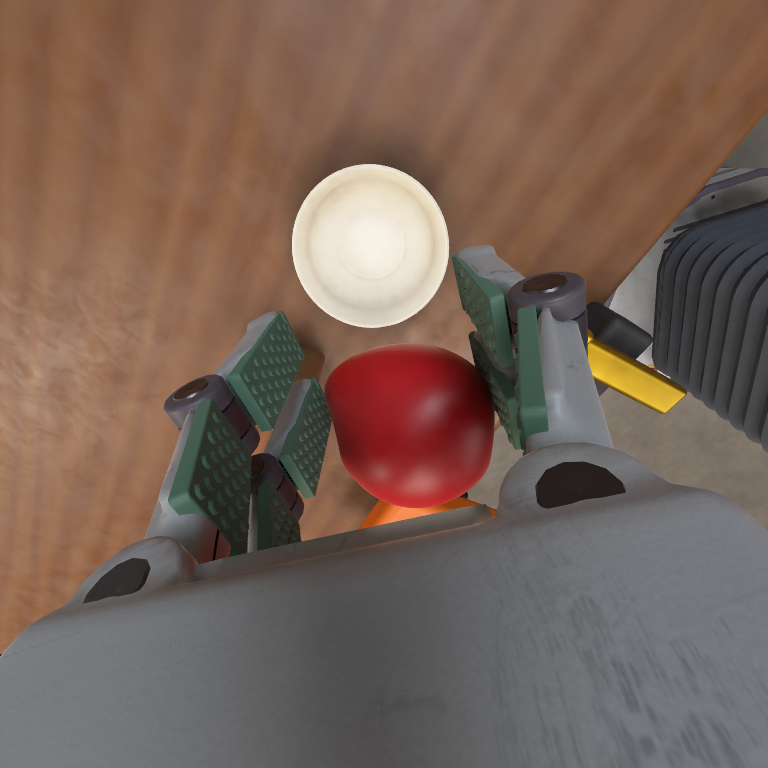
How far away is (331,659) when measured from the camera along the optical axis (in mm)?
30

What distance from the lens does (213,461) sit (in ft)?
0.244

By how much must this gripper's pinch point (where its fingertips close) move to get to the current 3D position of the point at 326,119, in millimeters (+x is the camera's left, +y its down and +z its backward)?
(53, -236, -209)

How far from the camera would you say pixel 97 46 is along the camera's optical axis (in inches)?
12.21

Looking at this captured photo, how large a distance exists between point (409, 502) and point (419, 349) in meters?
0.052

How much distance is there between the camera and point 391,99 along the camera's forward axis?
331 millimetres

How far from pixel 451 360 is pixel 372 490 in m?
0.051

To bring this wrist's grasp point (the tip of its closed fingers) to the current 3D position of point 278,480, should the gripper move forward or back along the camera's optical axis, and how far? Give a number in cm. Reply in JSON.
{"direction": "back", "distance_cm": 2.0}

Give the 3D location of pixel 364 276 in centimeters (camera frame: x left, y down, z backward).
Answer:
(2.2, -11.9, -40.7)

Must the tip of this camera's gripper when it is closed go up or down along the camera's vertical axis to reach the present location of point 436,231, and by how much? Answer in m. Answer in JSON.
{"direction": "up", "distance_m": 0.140}

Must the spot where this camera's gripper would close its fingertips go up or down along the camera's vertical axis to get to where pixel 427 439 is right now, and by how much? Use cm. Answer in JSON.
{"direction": "down", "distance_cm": 2.4}

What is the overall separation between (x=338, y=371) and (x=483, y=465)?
6.1 cm

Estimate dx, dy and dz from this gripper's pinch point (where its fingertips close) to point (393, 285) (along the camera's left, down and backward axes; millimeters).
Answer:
(-10, -102, -278)

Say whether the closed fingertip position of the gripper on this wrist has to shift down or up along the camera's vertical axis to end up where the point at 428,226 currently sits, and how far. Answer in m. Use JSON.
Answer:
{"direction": "up", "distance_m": 0.149}

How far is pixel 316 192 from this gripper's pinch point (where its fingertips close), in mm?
261

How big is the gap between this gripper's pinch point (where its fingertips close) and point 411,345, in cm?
1.2

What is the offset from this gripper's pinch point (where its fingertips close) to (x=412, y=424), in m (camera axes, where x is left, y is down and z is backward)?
(-0.008, 0.019, 0.017)

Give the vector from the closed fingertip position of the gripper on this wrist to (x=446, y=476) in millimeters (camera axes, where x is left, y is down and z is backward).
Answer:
(-19, 36, 13)

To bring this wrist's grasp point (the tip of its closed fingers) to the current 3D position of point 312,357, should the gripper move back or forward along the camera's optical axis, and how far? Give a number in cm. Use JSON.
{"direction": "forward", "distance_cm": 30.8}

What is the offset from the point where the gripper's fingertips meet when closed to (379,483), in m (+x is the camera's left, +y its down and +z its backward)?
(0.002, 0.040, 0.009)
